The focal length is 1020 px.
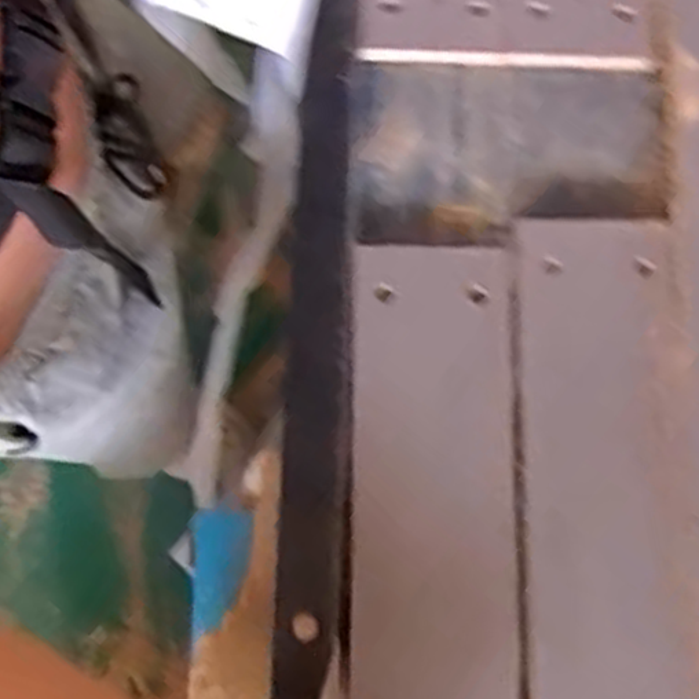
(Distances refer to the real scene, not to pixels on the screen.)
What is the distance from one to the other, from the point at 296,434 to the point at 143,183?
188 millimetres

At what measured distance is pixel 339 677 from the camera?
64.4cm

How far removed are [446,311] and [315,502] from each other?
147mm

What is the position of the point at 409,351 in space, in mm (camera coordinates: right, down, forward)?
(38, 1, 654)

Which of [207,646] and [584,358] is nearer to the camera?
[584,358]

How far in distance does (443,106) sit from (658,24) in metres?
0.154

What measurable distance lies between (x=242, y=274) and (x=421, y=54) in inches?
26.73

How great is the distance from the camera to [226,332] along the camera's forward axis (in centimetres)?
138.3

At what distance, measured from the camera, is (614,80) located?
704 mm

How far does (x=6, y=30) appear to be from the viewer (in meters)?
0.490

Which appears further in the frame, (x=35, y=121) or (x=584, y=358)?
(x=584, y=358)

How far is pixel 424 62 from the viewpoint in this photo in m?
0.703

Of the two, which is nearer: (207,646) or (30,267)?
(30,267)

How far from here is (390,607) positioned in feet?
2.092

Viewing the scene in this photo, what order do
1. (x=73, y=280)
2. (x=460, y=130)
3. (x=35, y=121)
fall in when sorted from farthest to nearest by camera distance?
(x=460, y=130)
(x=73, y=280)
(x=35, y=121)

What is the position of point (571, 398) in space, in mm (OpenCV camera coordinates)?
(141, 30, 650)

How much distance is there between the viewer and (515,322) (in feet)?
2.162

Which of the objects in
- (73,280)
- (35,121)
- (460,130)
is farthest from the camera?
(460,130)

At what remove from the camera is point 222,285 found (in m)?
1.358

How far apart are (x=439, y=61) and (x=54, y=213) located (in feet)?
1.032

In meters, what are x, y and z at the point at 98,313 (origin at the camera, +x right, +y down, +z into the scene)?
(-0.162, -0.024, 0.651)

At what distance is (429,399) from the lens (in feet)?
2.140

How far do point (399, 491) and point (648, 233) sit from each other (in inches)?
9.32
